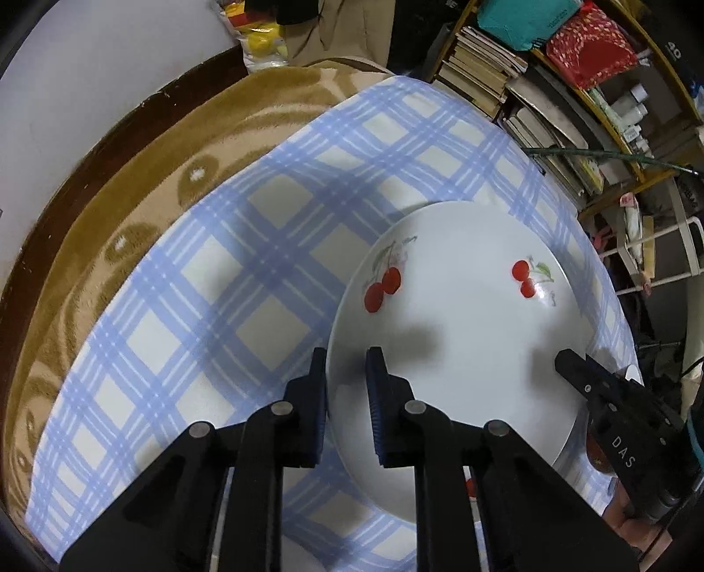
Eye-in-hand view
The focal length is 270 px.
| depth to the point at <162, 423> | 11.3 cm |
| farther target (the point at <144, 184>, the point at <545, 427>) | The point at <144, 184> |
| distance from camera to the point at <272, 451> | 5.9 cm |
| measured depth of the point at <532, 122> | 53.7 cm |
